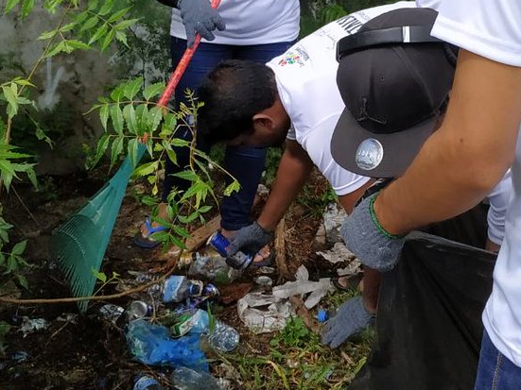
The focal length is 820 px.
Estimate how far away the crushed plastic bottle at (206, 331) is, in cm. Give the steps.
Edge pixels: (177, 314), (237, 346)
Physical size ≈ 24.3 cm
Size in the image = √((237 - 177)² + (346 - 314)²) = 68 px
Depth = focal length × physical size / size in the image = 820 × 24.3 / 68 = 293.0 cm
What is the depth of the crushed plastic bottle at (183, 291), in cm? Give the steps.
Edge pixels: (148, 291), (218, 291)
Physical size ≈ 26.2 cm
Size in the image = 218 - 148 = 70 px
Depth = focal length × physical size / size in the image = 820 × 26.2 / 70 = 306.9 cm
